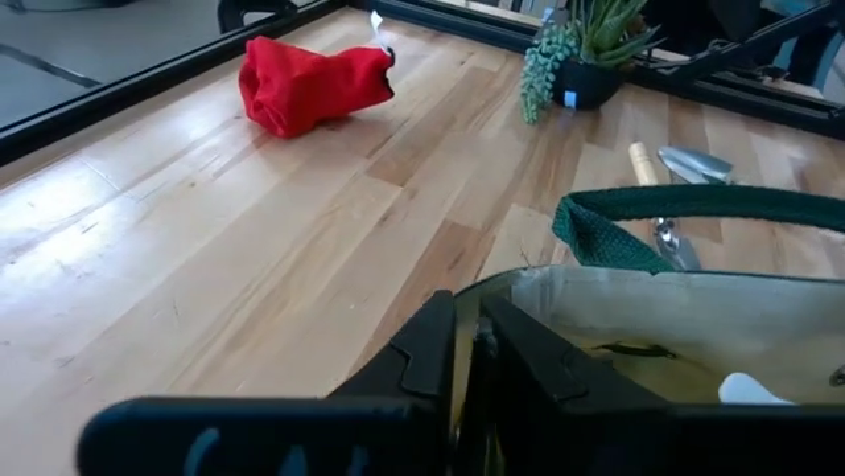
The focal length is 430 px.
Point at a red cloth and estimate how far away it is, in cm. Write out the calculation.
Pixel: (304, 86)
Edge pixels: (240, 84), (388, 98)
Apparent size = √((388 - 240)² + (98 - 84)²) = 149 px
Real size ≈ 14.6 cm
Distance = focal length × real size / apparent size = 430 × 14.6 / 149 = 42.1 cm
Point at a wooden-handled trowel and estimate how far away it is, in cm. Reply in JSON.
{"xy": [676, 249], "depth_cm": 35.2}
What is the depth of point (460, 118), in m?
0.48
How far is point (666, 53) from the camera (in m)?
0.68
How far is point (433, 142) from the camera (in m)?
0.44
